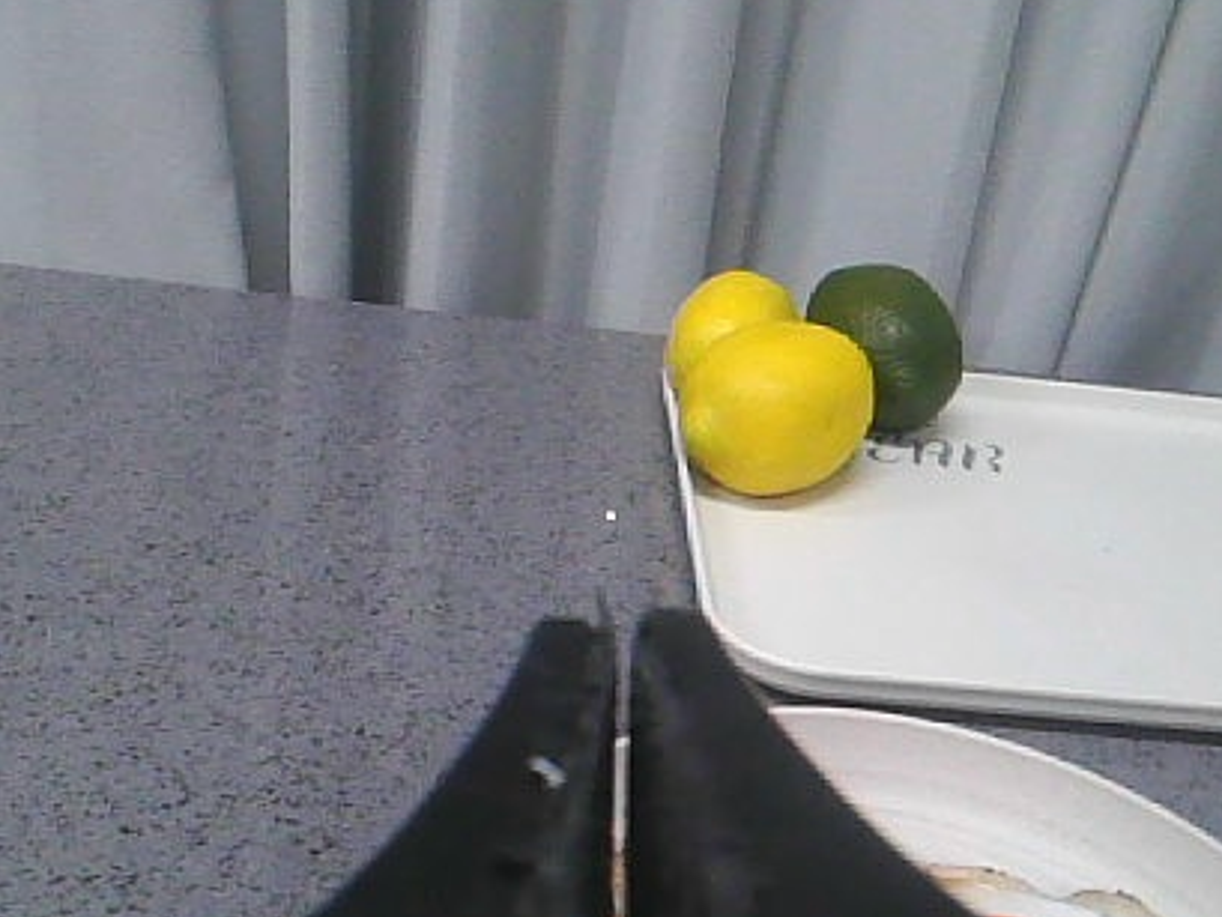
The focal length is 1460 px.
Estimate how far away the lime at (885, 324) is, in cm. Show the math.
Actual span ~ 7.2 cm
Opposite edges: (850, 267), (937, 410)
Apparent span = sqrt((937 - 850)**2 + (410 - 267)**2) = 167 px
Depth = focal length * actual span / apparent span = 1460 * 7.2 / 167 = 62.9 cm
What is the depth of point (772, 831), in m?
0.082
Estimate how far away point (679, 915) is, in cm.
8.6
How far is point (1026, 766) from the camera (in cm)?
37.1
